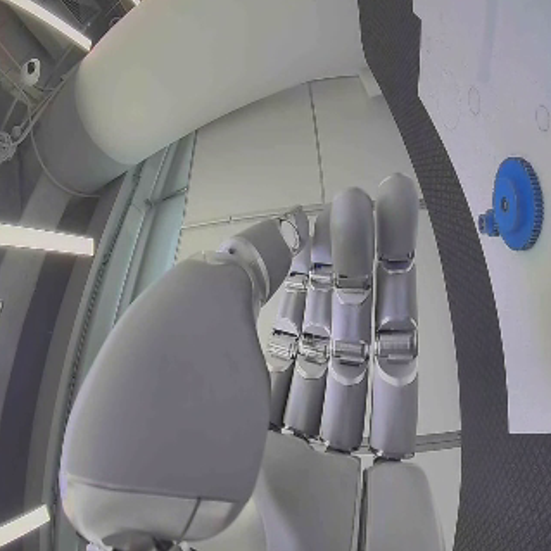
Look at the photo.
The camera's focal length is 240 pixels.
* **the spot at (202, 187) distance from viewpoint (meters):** 1.41
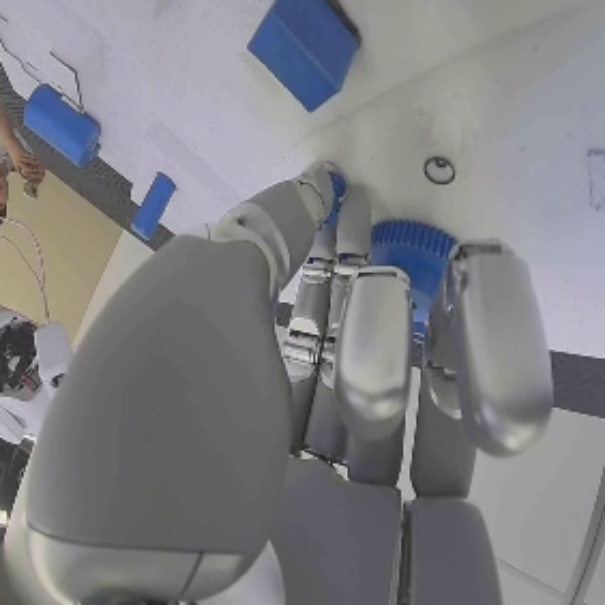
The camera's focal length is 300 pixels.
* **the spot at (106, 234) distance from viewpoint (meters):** 1.40
